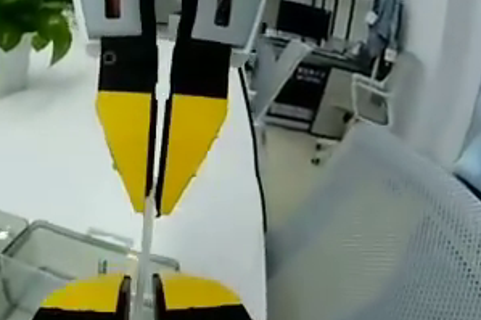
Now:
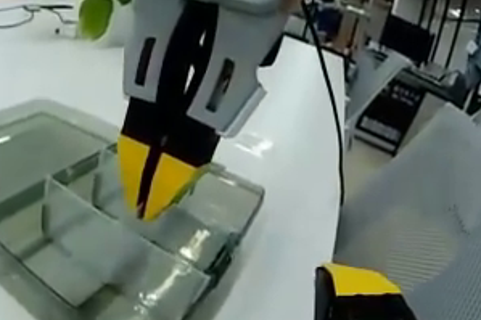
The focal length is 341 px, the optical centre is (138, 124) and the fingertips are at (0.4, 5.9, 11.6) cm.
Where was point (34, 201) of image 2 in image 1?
out of view
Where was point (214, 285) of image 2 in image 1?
out of view
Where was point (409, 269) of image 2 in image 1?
[343, 296]
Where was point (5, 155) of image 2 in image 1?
out of view
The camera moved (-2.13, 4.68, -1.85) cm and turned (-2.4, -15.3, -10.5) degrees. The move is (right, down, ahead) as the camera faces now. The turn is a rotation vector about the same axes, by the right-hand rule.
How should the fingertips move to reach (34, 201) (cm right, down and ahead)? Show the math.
Match in image 1: out of view, so can't triangulate
Depth ≈ 20.1 cm
Right of the camera ≈ -6.5 cm
Down from the camera ≈ 4.8 cm
From the fingertips = (right, down, depth) - fingertips = (-6.5, 4.8, 20.1) - (0.4, 5.9, 11.6) = (-6.9, -1.1, 8.5) cm
Between the fingers? no
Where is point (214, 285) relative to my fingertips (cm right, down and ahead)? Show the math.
Match in image 1: out of view, so can't triangulate
Depth ≈ 16.8 cm
Right of the camera ≈ 4.1 cm
Down from the camera ≈ 8.8 cm
From the fingertips = (right, down, depth) - fingertips = (4.1, 8.8, 16.8) - (0.4, 5.9, 11.6) = (3.7, 2.9, 5.2) cm
Between the fingers? no
